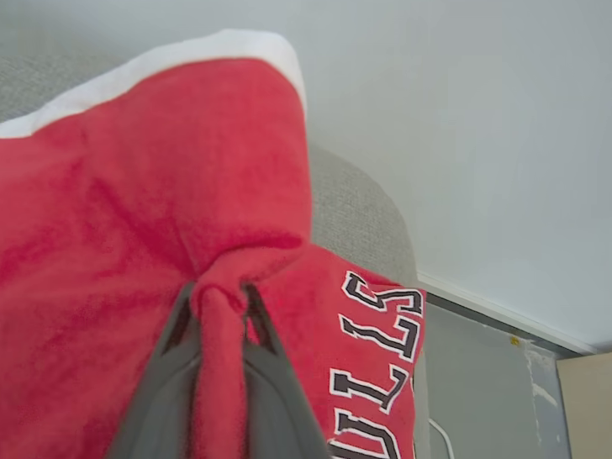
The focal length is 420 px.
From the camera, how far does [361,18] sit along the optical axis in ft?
1.21

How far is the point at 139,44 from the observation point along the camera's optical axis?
0.39m

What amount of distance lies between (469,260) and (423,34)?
345mm

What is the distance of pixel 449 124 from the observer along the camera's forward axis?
44.8 cm

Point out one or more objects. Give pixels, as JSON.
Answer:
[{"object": "lettered red cloth", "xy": [376, 386]}]

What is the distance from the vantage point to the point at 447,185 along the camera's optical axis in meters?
0.51

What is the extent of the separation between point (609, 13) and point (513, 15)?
68 mm

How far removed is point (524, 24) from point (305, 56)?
17.3 cm

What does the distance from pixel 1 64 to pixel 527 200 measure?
1.710 ft

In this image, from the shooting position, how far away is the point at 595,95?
16.32 inches

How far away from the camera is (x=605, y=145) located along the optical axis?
0.46 metres

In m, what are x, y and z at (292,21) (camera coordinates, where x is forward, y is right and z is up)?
(0.371, -0.013, 0.173)

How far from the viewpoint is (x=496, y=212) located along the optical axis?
0.54 m

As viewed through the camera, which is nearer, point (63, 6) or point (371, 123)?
point (63, 6)

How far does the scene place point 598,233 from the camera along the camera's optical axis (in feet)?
1.82

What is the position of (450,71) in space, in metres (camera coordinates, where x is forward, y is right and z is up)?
(0.405, 0.123, 0.136)

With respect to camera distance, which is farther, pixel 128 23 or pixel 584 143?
pixel 584 143
